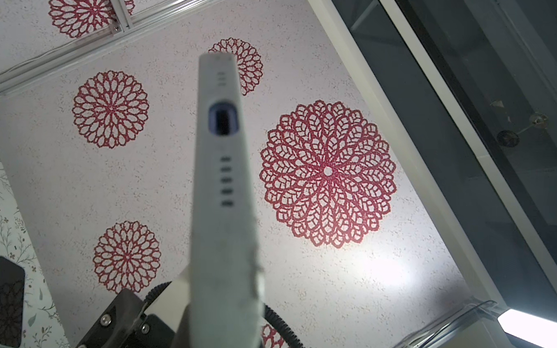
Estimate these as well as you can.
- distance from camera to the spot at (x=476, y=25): 1.92 m
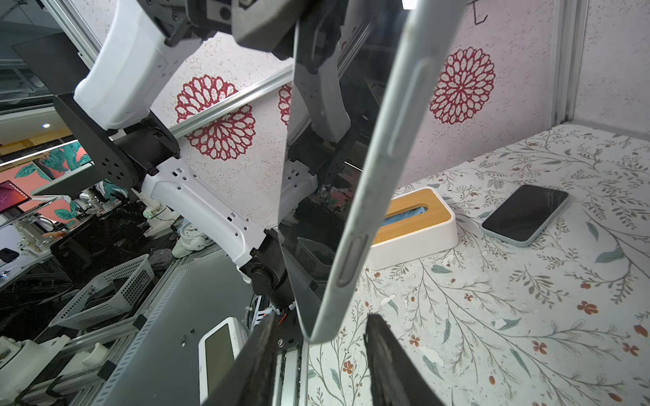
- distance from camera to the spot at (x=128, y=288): 0.98 m
